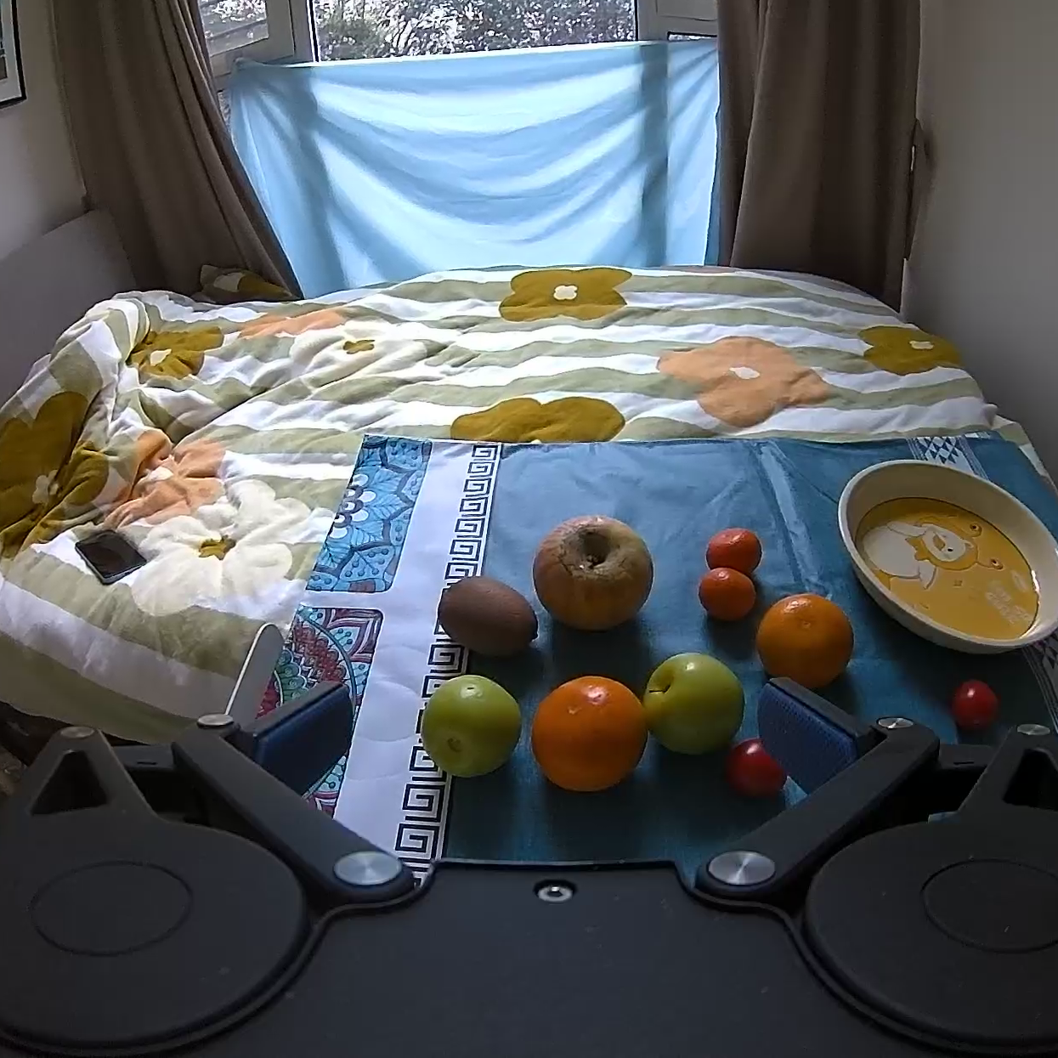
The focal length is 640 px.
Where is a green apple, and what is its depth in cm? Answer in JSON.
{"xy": [695, 698], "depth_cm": 31.8}
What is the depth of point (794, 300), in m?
1.24
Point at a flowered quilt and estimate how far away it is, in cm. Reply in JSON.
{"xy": [200, 430], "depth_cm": 100.9}
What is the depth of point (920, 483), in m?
0.48
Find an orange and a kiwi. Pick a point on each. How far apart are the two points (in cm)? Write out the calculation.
Orange: at (591, 722), depth ≈ 30.3 cm
Kiwi: at (483, 614), depth ≈ 38.2 cm
Difference across the image ≈ 7.6 cm
Depth difference = 38.2 - 30.3 = 7.9 cm
Total distance = √(difference across the image² + depth difference²) = √(7.6² + 7.9²) = 11.0 cm
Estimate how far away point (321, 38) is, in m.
1.19
